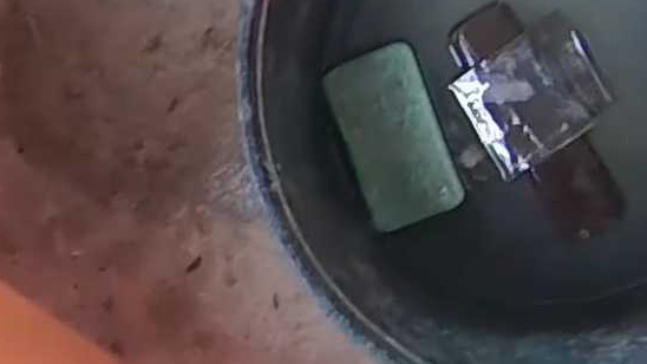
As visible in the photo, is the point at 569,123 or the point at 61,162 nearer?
the point at 569,123

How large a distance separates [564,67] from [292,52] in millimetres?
168

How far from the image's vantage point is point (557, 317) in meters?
0.440

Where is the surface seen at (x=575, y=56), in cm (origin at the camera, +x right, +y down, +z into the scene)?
(15.1, -7.5, 44.8)

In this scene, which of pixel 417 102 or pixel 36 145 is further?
pixel 36 145

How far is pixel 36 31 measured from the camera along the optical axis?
0.650m

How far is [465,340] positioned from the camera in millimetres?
393

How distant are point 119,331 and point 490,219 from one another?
14.74 inches

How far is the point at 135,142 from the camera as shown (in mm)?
666

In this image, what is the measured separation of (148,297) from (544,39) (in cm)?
41.2

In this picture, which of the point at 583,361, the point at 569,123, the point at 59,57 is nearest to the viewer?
the point at 583,361

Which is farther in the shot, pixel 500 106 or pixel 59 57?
pixel 59 57

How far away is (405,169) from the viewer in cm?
46.7

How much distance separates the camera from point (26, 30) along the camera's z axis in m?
0.655

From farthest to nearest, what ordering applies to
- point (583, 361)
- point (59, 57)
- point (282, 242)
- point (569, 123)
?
point (59, 57) → point (569, 123) → point (583, 361) → point (282, 242)

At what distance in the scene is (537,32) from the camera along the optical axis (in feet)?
1.472

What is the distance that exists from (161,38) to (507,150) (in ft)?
1.105

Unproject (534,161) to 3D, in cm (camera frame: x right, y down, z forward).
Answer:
(13.0, -1.3, 46.0)

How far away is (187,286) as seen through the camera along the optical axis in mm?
670

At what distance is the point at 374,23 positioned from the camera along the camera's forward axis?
1.940ft

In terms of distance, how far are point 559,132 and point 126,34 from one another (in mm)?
384

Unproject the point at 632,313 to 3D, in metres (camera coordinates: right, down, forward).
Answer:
(0.177, 0.075, 0.427)

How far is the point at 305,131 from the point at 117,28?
296 millimetres
